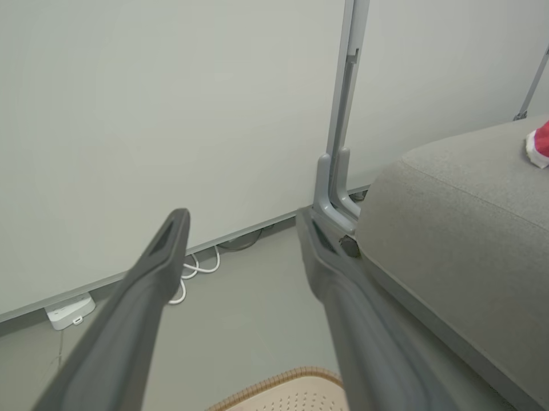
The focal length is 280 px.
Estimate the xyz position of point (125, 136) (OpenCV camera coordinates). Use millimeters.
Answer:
(-271, -126, 483)

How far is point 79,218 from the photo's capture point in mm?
509

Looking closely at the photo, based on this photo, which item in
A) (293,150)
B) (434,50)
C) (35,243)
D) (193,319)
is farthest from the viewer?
(434,50)

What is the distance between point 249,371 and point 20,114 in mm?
592

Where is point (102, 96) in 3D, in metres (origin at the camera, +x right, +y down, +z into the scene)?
(-0.285, -0.183, 0.433)

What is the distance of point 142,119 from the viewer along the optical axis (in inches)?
19.11

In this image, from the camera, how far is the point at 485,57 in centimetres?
97.8

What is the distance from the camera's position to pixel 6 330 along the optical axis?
0.563 m

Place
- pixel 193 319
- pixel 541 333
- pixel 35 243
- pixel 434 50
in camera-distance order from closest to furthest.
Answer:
pixel 541 333 < pixel 35 243 < pixel 193 319 < pixel 434 50

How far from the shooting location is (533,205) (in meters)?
0.396

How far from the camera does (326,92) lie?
68.5 centimetres

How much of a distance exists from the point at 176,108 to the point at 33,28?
9.29 inches

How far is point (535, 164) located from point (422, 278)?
0.254m

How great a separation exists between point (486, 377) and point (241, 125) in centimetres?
63.4

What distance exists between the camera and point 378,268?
0.627 meters

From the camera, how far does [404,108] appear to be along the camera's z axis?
879 millimetres

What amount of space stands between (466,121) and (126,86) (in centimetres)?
121.4

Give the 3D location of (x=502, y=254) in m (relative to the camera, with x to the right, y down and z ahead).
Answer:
(0.311, 0.068, 0.400)

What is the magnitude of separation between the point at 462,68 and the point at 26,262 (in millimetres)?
1310

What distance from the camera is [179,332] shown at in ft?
1.943

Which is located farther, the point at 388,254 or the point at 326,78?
the point at 326,78

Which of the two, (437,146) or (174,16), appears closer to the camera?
(174,16)

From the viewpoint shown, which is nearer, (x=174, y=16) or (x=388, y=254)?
(x=174, y=16)
